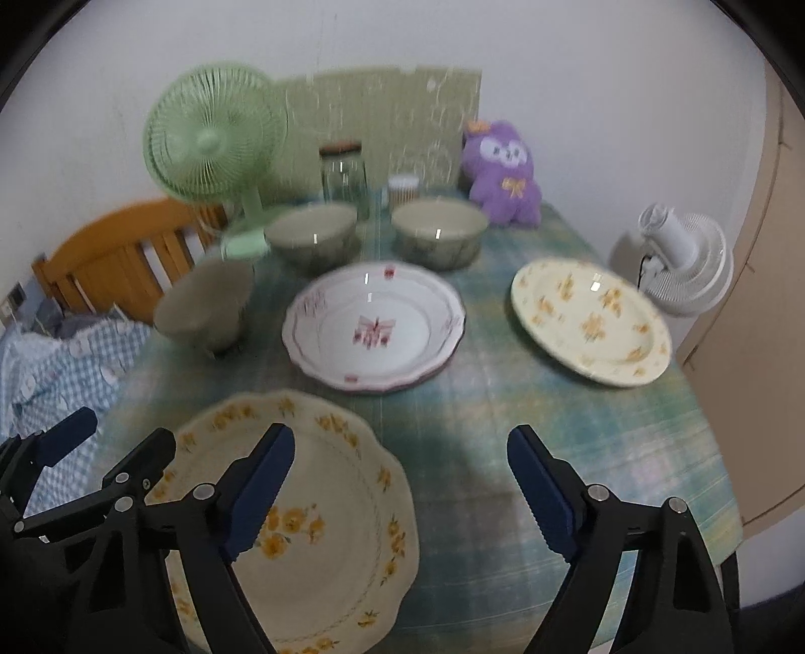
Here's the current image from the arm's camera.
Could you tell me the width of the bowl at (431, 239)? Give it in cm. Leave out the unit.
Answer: 9.8
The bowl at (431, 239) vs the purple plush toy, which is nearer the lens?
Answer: bowl
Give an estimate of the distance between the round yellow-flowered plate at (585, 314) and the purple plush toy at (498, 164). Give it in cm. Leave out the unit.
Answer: 29.9
